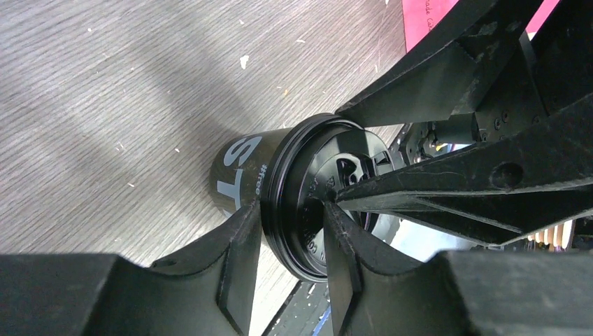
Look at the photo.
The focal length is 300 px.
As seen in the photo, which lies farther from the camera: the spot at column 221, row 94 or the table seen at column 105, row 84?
The spot at column 221, row 94 is further away.
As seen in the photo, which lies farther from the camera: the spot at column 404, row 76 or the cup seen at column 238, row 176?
The cup seen at column 238, row 176 is further away.
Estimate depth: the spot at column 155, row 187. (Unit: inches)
Approximately 7.4 inches.
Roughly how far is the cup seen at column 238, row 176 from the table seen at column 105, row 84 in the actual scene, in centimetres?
It's about 8.8 centimetres.
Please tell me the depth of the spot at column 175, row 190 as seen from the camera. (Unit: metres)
About 0.197 metres from the camera.
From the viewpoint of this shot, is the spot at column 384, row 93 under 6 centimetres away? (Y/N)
N
